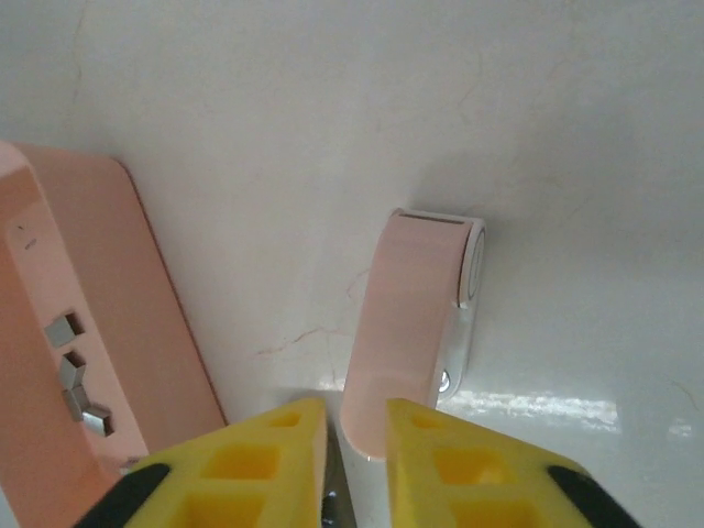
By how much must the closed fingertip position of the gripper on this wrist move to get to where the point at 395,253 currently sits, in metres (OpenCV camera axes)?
(0.011, -0.036, 0.020)

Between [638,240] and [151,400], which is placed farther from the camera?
[151,400]

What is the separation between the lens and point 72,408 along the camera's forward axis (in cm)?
24.6

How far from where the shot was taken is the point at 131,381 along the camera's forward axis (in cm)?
16.1

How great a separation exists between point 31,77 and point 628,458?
0.957 feet

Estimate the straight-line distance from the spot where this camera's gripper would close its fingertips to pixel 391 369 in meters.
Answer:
0.02

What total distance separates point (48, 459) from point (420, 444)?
256mm

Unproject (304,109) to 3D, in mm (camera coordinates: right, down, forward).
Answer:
(-16, -54, 150)

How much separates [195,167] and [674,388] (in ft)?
0.59

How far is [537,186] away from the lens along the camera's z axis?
124mm

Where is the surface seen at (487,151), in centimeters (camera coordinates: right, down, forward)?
(4.1, -3.3, 12.7)

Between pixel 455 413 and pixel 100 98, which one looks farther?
pixel 100 98

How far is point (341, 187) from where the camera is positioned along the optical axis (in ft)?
0.49

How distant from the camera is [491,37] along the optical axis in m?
0.12

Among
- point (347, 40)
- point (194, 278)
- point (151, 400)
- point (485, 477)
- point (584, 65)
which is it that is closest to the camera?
point (485, 477)

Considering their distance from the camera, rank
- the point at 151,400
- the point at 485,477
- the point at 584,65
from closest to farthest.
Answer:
the point at 485,477
the point at 584,65
the point at 151,400

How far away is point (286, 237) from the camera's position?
0.540ft

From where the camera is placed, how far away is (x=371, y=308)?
0.11m

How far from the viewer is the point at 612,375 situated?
12.7 cm

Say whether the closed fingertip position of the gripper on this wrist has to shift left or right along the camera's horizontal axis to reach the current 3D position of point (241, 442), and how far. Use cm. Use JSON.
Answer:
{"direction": "left", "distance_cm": 1.9}

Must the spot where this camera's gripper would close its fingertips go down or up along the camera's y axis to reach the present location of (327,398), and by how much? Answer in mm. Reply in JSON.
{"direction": "down", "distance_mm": 20}

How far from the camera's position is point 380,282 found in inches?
4.44

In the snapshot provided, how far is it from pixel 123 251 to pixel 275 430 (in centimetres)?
13.3

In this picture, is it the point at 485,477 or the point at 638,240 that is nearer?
the point at 485,477

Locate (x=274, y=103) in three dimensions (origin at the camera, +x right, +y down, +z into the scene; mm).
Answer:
(-27, -57, 154)

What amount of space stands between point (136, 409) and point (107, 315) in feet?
0.12

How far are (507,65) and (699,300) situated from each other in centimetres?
8.2
